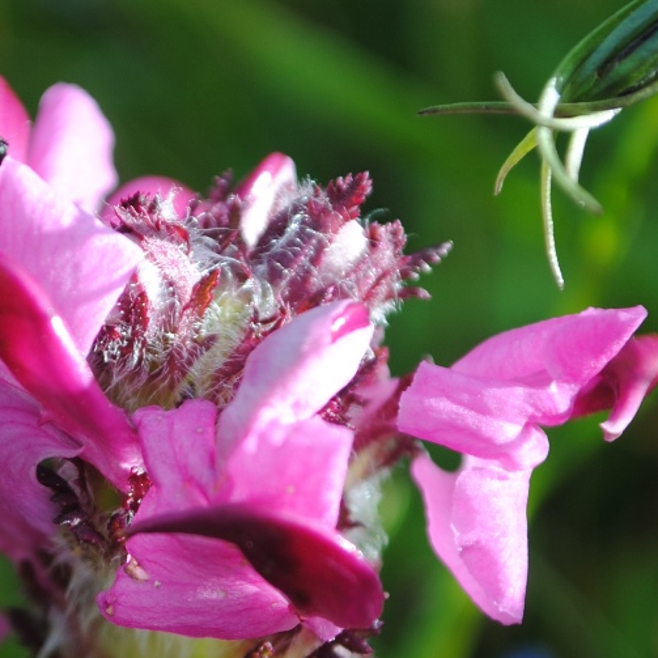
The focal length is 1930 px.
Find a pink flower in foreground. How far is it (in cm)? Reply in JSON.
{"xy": [516, 436], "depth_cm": 7.5}
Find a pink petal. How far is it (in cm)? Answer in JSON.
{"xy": [289, 559], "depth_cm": 7.0}
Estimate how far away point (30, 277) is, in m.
0.07
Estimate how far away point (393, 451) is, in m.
0.09
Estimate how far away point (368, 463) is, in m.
0.08
